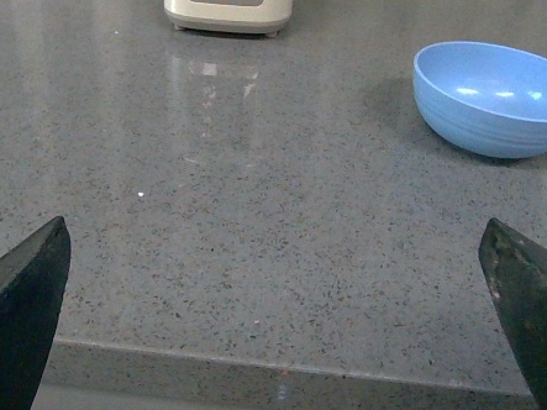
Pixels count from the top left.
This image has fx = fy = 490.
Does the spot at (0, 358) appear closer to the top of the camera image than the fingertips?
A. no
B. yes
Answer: A.
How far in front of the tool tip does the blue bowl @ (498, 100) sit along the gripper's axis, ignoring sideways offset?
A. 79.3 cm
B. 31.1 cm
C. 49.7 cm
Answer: B.
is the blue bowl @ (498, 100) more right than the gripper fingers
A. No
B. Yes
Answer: B.
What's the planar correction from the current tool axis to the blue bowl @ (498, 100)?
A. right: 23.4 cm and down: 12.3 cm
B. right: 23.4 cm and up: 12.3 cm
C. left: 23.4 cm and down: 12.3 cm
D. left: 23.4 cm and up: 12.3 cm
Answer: A.
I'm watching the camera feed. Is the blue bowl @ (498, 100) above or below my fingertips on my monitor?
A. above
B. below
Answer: A.
